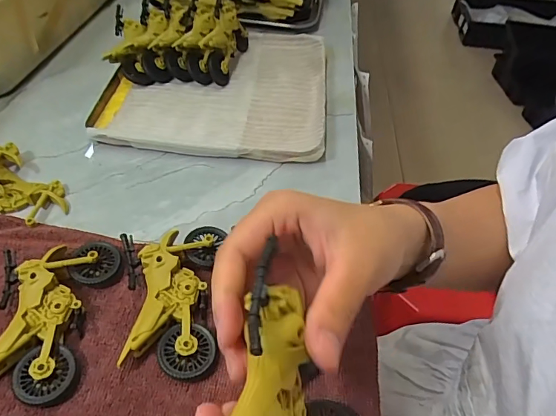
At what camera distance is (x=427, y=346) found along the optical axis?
41.2 cm

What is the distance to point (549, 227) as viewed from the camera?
0.246 metres

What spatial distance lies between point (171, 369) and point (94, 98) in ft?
1.110

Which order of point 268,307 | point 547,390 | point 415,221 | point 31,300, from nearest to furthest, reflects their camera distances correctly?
point 268,307
point 547,390
point 415,221
point 31,300

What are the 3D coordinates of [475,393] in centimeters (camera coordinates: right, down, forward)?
(13.2, 12.5, 29.2)

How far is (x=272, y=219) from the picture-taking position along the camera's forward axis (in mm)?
202

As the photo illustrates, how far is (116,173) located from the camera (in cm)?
40.0

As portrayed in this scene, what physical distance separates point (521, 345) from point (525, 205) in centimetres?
11.9

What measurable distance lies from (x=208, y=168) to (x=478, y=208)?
237mm

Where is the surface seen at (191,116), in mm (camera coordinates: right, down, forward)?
(-93, -98, 461)

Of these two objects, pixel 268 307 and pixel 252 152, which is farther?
pixel 252 152

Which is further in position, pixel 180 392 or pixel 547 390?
pixel 180 392

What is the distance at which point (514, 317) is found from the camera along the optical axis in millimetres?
236

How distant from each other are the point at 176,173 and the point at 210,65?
15.7cm

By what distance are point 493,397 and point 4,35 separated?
52.2 centimetres

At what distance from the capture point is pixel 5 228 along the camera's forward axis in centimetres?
33.6

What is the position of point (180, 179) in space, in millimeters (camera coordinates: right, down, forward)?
(-93, -27, 403)

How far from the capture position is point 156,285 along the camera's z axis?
0.291 meters

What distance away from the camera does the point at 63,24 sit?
0.526 m

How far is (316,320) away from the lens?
0.566 ft

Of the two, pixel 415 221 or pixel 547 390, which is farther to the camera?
pixel 415 221

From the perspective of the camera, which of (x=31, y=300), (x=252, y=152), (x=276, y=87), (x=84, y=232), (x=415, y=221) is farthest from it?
(x=276, y=87)

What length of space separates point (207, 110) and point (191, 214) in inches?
5.79
